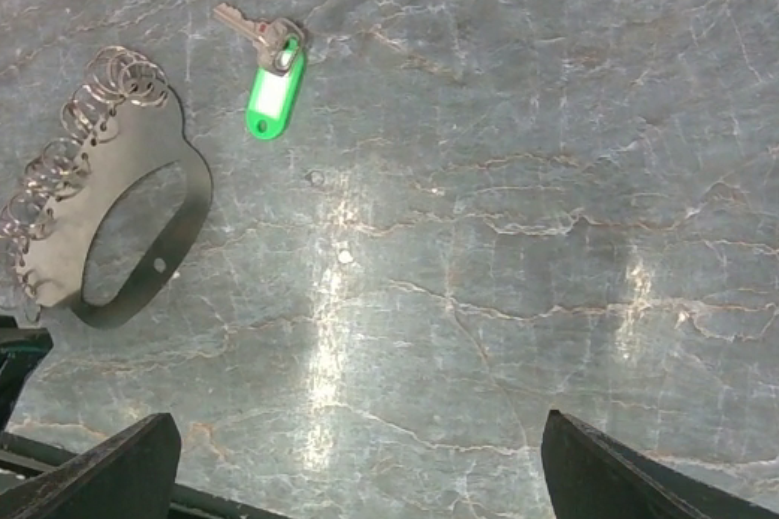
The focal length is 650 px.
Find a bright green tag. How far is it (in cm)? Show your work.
Pixel: (274, 90)
Endpoints: (260, 138), (289, 42)
Apparent size = √((289 − 260)² + (138 − 42)²) = 100 px
Physical size ≈ 4.6 cm
Distance = focal length × physical size ÷ apparent size = 650 × 4.6 ÷ 100 = 29.9 cm
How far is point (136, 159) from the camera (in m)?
0.343
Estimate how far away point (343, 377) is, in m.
0.335
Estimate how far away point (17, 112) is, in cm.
35.9
